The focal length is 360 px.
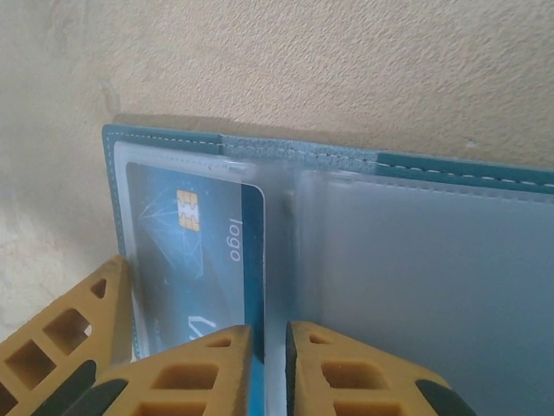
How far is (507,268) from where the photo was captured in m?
0.067

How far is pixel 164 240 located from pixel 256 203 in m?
0.041

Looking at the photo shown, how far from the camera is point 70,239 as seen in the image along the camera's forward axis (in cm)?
17.7

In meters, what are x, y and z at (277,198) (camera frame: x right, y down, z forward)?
(0.000, -0.002, 0.089)

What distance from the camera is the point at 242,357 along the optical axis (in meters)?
0.073

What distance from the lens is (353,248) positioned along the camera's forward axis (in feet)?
0.281

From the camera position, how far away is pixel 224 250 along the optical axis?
0.099 m

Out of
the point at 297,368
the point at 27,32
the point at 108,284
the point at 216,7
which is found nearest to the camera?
the point at 297,368

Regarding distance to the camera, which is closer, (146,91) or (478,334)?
(478,334)

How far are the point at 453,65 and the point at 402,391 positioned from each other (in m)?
0.059

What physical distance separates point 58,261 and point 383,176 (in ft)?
0.613

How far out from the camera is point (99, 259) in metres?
0.165

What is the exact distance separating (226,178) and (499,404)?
0.259 feet

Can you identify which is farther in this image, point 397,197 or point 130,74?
point 130,74

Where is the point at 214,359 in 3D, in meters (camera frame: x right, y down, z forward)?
(-0.013, 0.030, 0.071)

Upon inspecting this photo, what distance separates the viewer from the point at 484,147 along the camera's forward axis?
0.067 meters

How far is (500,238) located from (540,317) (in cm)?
1.6

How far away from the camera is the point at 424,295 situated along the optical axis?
80 millimetres

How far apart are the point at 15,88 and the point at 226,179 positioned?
5.84 inches

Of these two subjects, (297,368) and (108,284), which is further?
(108,284)

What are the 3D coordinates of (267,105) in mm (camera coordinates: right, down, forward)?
(-2, -26, 91)

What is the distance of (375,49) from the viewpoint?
73 mm

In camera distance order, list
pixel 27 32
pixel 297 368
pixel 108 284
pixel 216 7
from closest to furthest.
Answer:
1. pixel 297 368
2. pixel 216 7
3. pixel 108 284
4. pixel 27 32
